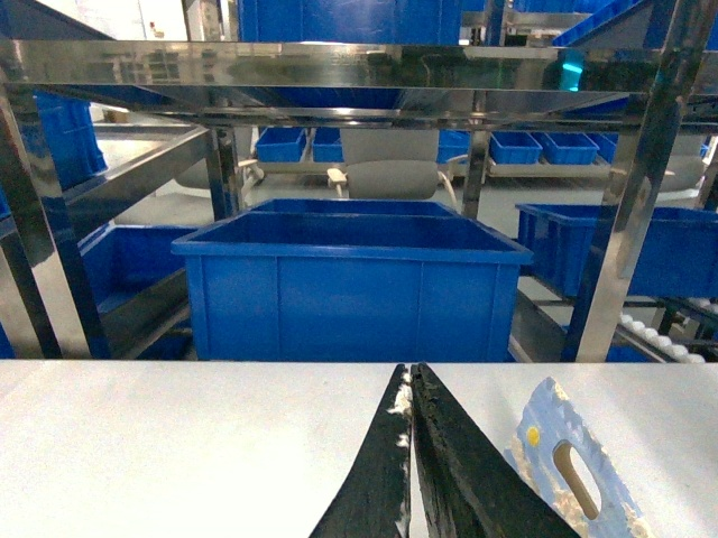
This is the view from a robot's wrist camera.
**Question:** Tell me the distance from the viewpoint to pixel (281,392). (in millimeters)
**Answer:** 512 millimeters

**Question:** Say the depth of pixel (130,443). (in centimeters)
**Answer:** 44.4 centimeters

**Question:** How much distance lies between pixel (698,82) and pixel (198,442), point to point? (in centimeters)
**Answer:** 60.3 centimeters

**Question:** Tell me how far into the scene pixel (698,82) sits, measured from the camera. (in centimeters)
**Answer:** 43.6 centimeters

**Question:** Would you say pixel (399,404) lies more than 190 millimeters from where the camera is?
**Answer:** Nope

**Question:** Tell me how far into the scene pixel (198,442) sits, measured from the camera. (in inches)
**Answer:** 17.6 inches

